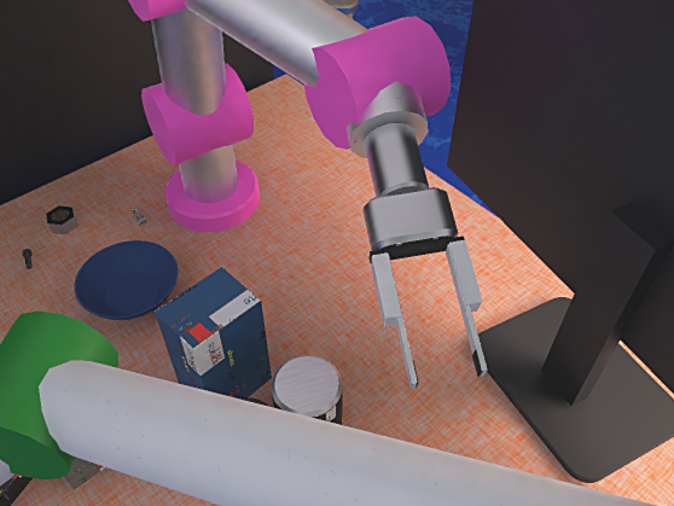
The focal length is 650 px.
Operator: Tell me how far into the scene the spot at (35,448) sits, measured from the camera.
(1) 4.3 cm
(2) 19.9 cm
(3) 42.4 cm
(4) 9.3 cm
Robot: 3
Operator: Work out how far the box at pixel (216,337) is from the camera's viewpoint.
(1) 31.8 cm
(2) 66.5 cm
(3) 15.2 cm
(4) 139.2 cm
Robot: 2
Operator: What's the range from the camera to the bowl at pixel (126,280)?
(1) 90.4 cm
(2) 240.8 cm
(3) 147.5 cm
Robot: 1
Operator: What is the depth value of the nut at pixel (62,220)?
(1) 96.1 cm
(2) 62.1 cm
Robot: 1
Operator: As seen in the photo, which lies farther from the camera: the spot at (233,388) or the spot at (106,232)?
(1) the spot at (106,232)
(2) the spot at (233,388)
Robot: 1
